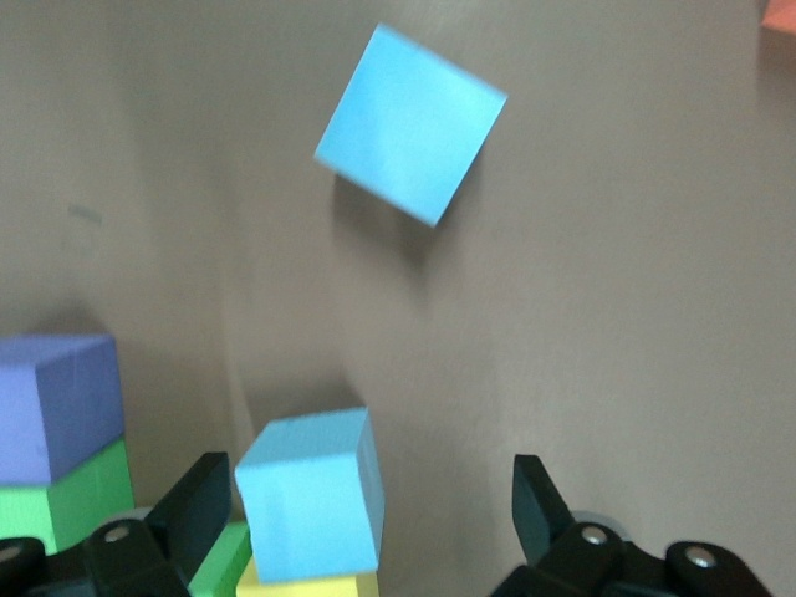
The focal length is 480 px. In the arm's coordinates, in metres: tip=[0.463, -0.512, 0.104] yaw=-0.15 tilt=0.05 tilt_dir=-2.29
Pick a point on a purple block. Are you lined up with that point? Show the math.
Purple block: at (62, 416)
Spot straight below the gripper: (389, 386)
Offset right in the picture ≈ -0.160 m
Offset up in the picture ≈ 0.001 m
Picture right, in the arm's axes = (cos(yaw), sin(yaw)) = (cos(-0.15), sin(-0.15)) = (0.989, -0.149)
Picture up, in the arm's axes = (-sin(yaw), cos(yaw)) = (0.149, 0.989)
Move = offset right * picture right + offset up * picture up = -0.160 * (0.989, -0.149) + 0.001 * (0.149, 0.989) = (-0.158, 0.025) m
Target = tip + move = (0.463, -0.512) + (-0.158, 0.025) = (0.305, -0.487) m
Length of the move = sqrt((-0.158)^2 + 0.025^2) = 0.160 m
Lined up (within 0.02 m)? 0.160 >= 0.02, so no
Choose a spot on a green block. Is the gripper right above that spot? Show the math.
Green block: at (59, 513)
Spot straight below the gripper: (389, 386)
Offset right in the picture ≈ -0.161 m
Offset up in the picture ≈ -0.046 m
Picture right, in the arm's axes = (cos(yaw), sin(yaw)) = (cos(-0.15), sin(-0.15)) = (0.989, -0.149)
Picture up, in the arm's axes = (-sin(yaw), cos(yaw)) = (0.149, 0.989)
Move = offset right * picture right + offset up * picture up = -0.161 * (0.989, -0.149) + (-0.046) * (0.149, 0.989) = (-0.166, -0.022) m
Target = tip + move = (0.463, -0.512) + (-0.166, -0.022) = (0.297, -0.534) m
Length of the move = sqrt((-0.166)^2 + (-0.022)^2) = 0.167 m
Lined up (within 0.02 m)? 0.167 >= 0.02, so no
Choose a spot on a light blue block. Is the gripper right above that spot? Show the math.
Light blue block: at (413, 118)
Spot straight below the gripper: (389, 386)
Offset right in the picture ≈ 0.017 m
Offset up in the picture ≈ 0.133 m
Picture right, in the arm's axes = (cos(yaw), sin(yaw)) = (cos(-0.15), sin(-0.15)) = (0.989, -0.149)
Picture up, in the arm's axes = (-sin(yaw), cos(yaw)) = (0.149, 0.989)
Move = offset right * picture right + offset up * picture up = 0.017 * (0.989, -0.149) + 0.133 * (0.149, 0.989) = (0.037, 0.129) m
Target = tip + move = (0.463, -0.512) + (0.037, 0.129) = (0.500, -0.383) m
Length of the move = sqrt(0.037^2 + 0.129^2) = 0.134 m
Lined up (within 0.02 m)? 0.134 >= 0.02, so no
